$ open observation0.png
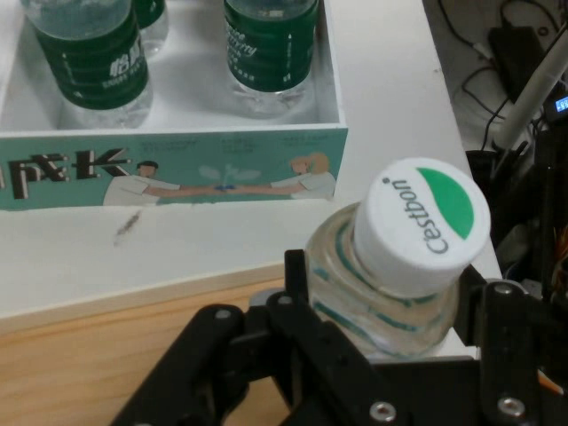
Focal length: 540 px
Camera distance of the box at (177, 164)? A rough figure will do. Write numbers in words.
Thirteen inches
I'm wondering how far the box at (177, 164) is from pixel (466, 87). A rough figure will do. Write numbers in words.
Thirty-eight inches
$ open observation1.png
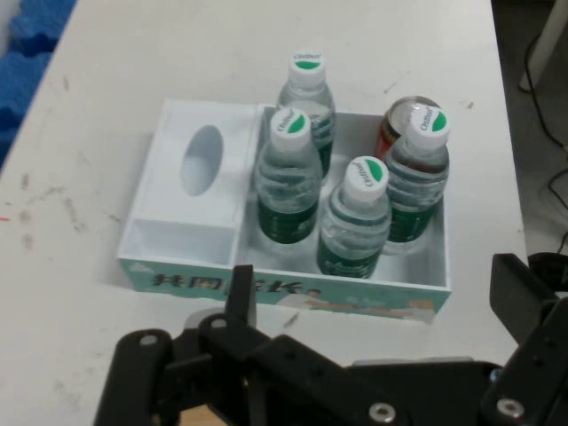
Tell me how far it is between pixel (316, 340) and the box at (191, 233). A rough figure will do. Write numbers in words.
Six inches
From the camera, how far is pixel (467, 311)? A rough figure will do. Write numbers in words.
Twenty-one inches
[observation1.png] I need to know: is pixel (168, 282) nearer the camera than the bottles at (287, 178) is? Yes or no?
No
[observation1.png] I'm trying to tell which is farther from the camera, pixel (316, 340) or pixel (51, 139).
Pixel (51, 139)
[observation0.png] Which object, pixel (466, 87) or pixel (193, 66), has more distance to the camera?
Pixel (466, 87)
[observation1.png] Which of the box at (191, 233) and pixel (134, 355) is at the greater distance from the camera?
The box at (191, 233)
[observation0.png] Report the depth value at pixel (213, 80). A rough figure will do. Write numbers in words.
Sixteen inches
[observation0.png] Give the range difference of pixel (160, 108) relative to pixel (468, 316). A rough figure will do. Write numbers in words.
Nine inches
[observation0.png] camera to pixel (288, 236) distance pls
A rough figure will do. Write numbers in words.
Fourteen inches
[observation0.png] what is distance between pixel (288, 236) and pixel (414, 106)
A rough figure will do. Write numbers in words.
Six inches
